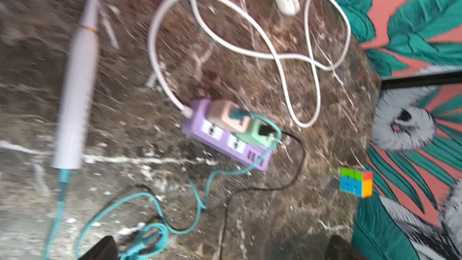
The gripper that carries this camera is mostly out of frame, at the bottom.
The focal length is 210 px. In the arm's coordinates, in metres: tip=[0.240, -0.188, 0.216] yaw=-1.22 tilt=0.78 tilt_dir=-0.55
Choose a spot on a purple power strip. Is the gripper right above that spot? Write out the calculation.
Purple power strip: at (197, 127)
Where the gripper would land: (116, 168)
Gap right in the picture ≈ 0.091 m
Gap up in the picture ≈ 0.044 m
Picture right, in the arm's axes = (cos(yaw), sin(yaw)) = (cos(-1.22), sin(-1.22)) = (0.344, -0.939)
Picture up, in the arm's axes = (-sin(yaw), cos(yaw)) = (0.939, 0.344)
Move = gap right × picture right + gap up × picture up = 0.091 × (0.344, -0.939) + 0.044 × (0.939, 0.344) = (0.073, -0.070) m
Goal = tip + move = (0.240, -0.188) + (0.073, -0.070) = (0.313, -0.258) m
Distance to move = √(0.073² + (-0.070)²) = 0.101 m
Lined up (within 0.02 m)? 0.101 ≥ 0.02, so no
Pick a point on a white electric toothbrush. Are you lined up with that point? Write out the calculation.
White electric toothbrush: at (78, 87)
Where the gripper would land: (116, 168)
Gap right in the picture ≈ -0.039 m
Gap up in the picture ≈ 0.083 m
Picture right, in the arm's axes = (cos(yaw), sin(yaw)) = (cos(-1.22), sin(-1.22)) = (0.344, -0.939)
Picture up, in the arm's axes = (-sin(yaw), cos(yaw)) = (0.939, 0.344)
Move = gap right × picture right + gap up × picture up = -0.039 × (0.344, -0.939) + 0.083 × (0.939, 0.344) = (0.065, 0.065) m
Goal = tip + move = (0.240, -0.188) + (0.065, 0.065) = (0.305, -0.123) m
Distance to move = √(0.065² + 0.065²) = 0.092 m
Lined up (within 0.02 m)? 0.092 ≥ 0.02, so no
